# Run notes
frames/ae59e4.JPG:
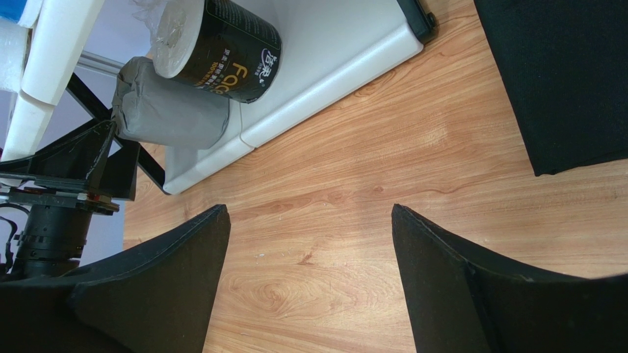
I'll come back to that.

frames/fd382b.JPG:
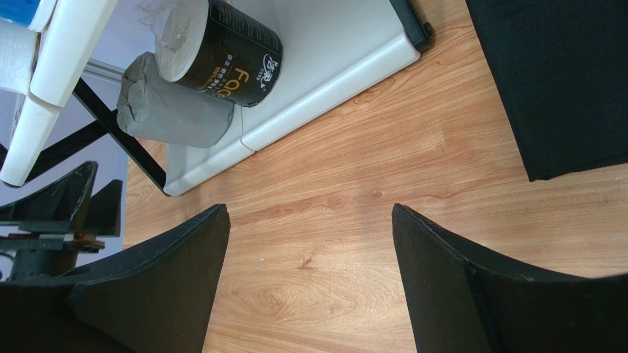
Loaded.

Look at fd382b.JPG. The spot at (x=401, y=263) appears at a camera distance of 13.1 centimetres.
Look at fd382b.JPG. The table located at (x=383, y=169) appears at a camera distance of 28.6 centimetres.
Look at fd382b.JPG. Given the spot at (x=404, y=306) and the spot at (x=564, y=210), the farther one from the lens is the spot at (x=404, y=306).
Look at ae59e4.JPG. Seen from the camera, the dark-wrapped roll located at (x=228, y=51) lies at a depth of 31.5 centimetres.
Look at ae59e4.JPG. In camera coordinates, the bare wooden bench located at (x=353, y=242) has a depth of 29.4 centimetres.
